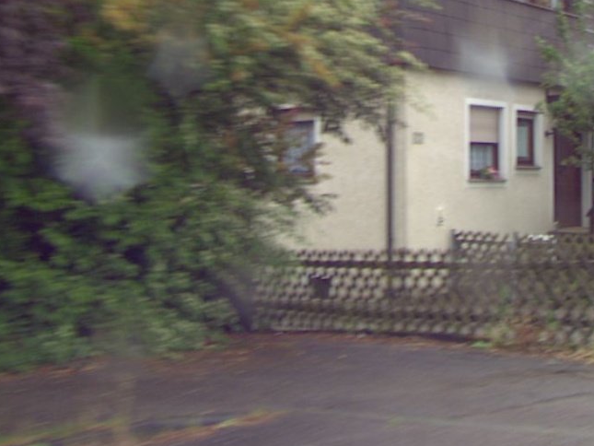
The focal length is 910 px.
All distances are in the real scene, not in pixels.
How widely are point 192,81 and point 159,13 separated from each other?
0.66m

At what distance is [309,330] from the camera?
10.3 m

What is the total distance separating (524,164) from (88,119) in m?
10.3

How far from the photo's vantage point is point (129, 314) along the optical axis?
759 centimetres

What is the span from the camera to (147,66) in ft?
24.9

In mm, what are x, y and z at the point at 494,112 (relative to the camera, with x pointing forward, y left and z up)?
(15229, -3323, 1786)

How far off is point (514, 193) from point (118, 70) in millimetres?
9210

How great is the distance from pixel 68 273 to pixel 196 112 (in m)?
1.73

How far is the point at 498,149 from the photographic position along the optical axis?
15364 mm

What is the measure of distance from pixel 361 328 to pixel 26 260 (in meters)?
3.57

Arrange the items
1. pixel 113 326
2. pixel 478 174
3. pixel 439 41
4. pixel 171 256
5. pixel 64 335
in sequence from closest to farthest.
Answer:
1. pixel 64 335
2. pixel 113 326
3. pixel 171 256
4. pixel 439 41
5. pixel 478 174

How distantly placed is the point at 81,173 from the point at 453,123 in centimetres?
813

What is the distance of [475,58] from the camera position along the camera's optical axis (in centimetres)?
1434

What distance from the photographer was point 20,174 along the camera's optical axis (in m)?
7.04

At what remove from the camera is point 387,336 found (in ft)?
30.3

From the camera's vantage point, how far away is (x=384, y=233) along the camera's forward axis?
45.5 ft

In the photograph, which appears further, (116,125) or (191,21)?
(191,21)

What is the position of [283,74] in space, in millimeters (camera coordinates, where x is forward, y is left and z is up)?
(7986, 114, 1260)

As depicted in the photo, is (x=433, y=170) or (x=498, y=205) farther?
(x=498, y=205)

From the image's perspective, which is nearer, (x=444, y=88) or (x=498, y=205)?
(x=444, y=88)

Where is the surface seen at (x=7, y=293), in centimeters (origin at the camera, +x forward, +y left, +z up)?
(675, 209, -49)

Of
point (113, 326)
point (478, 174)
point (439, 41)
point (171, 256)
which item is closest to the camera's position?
point (113, 326)

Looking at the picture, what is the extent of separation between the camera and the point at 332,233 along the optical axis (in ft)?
48.1
